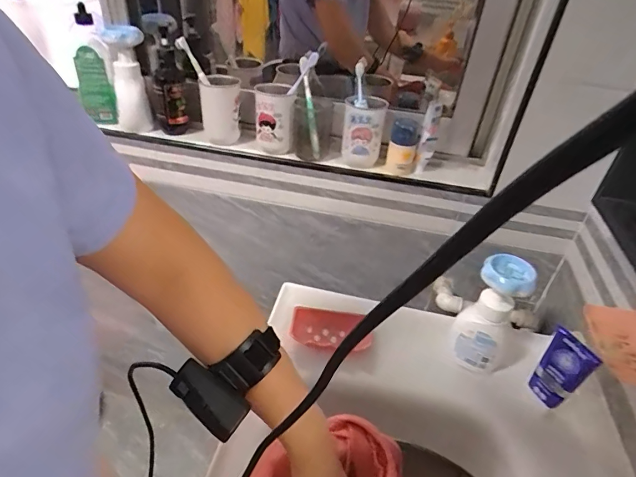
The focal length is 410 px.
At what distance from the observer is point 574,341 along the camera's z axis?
0.527 metres

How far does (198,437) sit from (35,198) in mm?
1348

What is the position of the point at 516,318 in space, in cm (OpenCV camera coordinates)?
(40.3, 16.1, 83.7)

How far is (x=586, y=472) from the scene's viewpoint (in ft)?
1.717

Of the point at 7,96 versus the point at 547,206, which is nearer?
the point at 7,96

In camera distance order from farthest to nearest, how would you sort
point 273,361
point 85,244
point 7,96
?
point 273,361
point 85,244
point 7,96

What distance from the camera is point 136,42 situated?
2.600 ft

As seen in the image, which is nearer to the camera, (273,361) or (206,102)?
(273,361)

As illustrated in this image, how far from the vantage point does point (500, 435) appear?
58.7 cm

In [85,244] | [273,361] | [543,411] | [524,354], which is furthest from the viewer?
[524,354]

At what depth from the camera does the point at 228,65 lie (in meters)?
0.916

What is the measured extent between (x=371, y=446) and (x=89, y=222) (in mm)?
358

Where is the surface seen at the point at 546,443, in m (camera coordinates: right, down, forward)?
(0.311, 0.279, 0.561)

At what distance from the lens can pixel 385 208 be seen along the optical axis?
0.819m

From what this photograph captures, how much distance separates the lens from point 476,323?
1.982ft

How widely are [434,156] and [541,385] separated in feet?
1.609

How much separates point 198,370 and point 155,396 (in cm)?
125.1

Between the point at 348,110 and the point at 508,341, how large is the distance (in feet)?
1.612

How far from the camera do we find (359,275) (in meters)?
0.930

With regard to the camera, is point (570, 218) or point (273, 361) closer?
point (273, 361)

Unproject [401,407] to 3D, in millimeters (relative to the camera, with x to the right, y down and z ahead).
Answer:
(124, 251, 612)

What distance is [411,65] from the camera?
221.9 cm

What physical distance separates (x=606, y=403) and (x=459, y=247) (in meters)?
0.637
